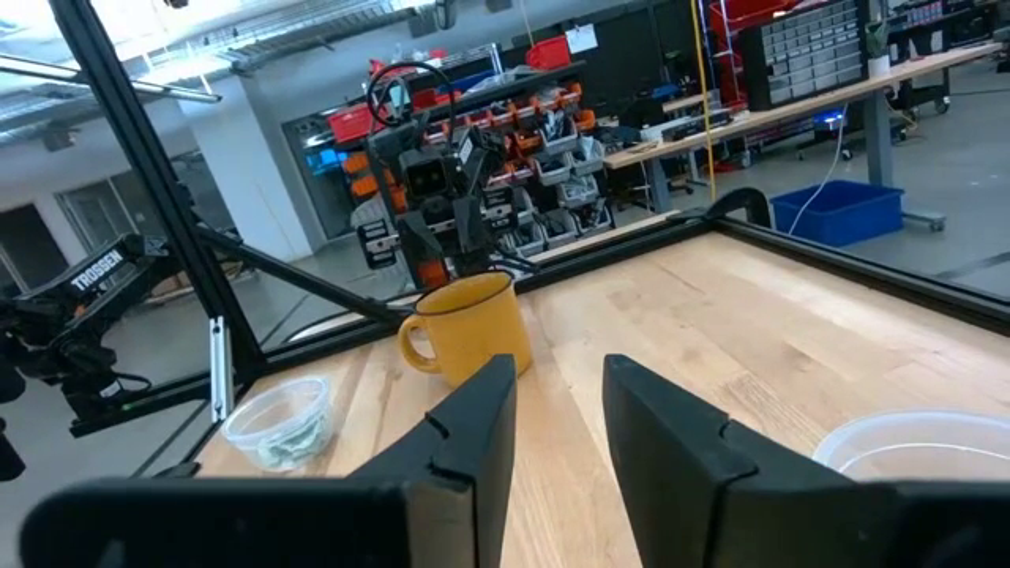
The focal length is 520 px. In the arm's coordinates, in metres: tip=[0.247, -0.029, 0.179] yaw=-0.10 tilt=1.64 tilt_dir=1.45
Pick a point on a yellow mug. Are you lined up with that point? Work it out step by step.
Yellow mug: at (467, 316)
Spot straight below the gripper: below the picture
Error right in the picture: about -0.077 m
Error up in the picture: about 0.355 m
Picture right, in the arm's axes = (cos(yaw), sin(yaw)) = (cos(-0.10), sin(-0.10)) = (0.995, -0.100)
Picture up, in the arm's axes = (-sin(yaw), cos(yaw)) = (0.100, 0.995)
Move = error right * picture right + error up * picture up = -0.077 * (0.995, -0.100) + 0.355 * (0.100, 0.995) = (-0.041, 0.361) m
Goal = tip + move = (0.247, -0.029) + (-0.041, 0.361) = (0.206, 0.332) m
Distance to move = sqrt((-0.041)^2 + 0.361^2) = 0.363 m
Lined up (within 0.02 m)? 0.363 >= 0.02, so no
